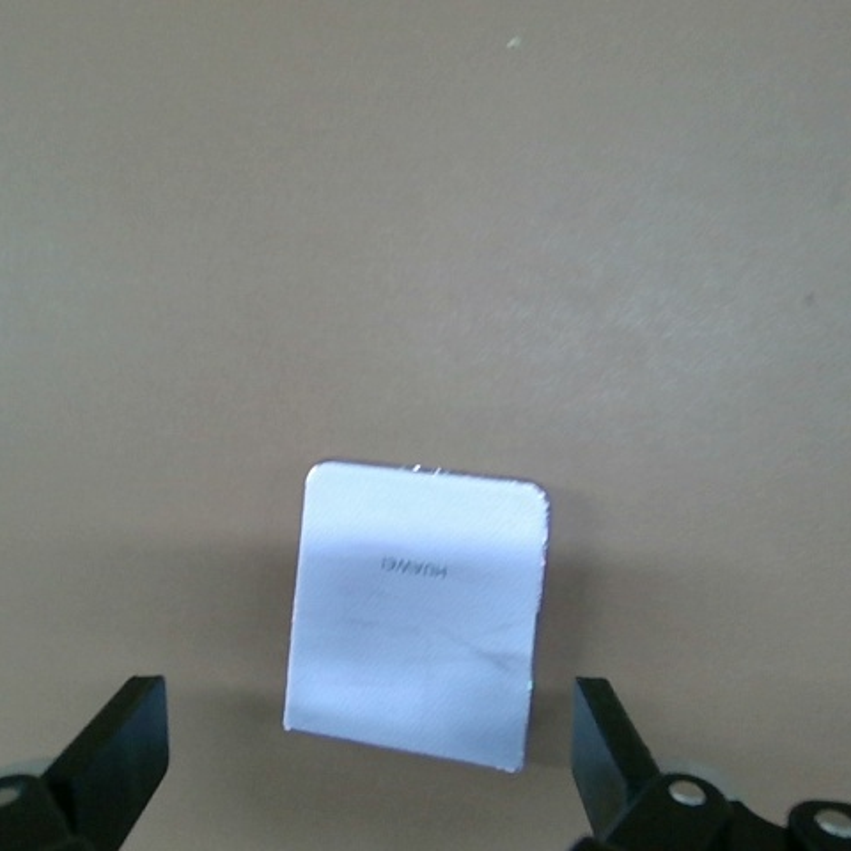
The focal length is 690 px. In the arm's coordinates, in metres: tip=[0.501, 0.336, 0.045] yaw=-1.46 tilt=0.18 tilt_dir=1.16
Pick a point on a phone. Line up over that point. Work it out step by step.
Phone: at (419, 614)
Spot straight below the gripper: (399, 642)
Error right in the image ≈ 0.006 m
Error up in the image ≈ 0.008 m
Image right, in the arm's axes = (cos(yaw), sin(yaw)) = (cos(-1.46), sin(-1.46)) = (0.111, -0.994)
Image up, in the arm's axes = (-sin(yaw), cos(yaw)) = (0.994, 0.111)
Move = error right × image right + error up × image up = 0.006 × (0.111, -0.994) + 0.008 × (0.994, 0.111) = (0.009, -0.005) m
New position = tip + move = (0.501, 0.336) + (0.009, -0.005) = (0.510, 0.331) m
Length of the move = √(0.009² + (-0.005)²) = 0.010 m
Lined up before moving (within 0.02 m)? 0.010 < 0.02, so yes
